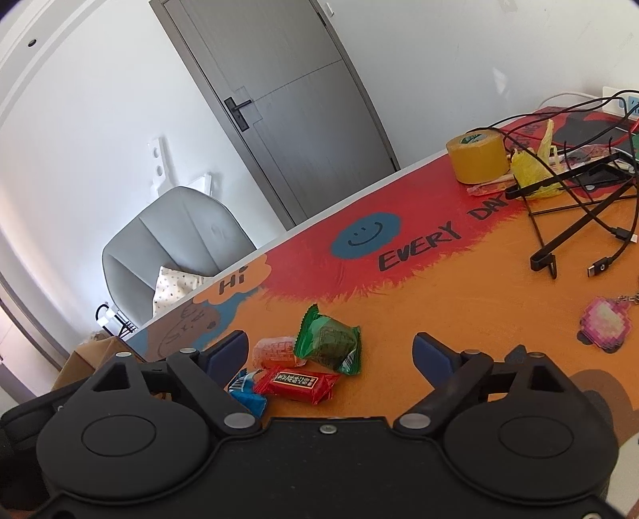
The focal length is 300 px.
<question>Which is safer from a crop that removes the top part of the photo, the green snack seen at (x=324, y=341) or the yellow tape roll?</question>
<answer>the green snack</answer>
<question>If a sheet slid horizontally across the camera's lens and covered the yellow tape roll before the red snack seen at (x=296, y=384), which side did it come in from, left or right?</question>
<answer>right</answer>
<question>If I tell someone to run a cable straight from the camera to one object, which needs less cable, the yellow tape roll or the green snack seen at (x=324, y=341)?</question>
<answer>the green snack</answer>
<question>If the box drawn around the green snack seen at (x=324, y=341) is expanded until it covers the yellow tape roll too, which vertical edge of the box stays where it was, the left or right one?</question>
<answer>left</answer>
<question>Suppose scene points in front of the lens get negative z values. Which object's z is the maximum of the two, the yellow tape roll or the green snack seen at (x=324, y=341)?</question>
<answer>the green snack</answer>
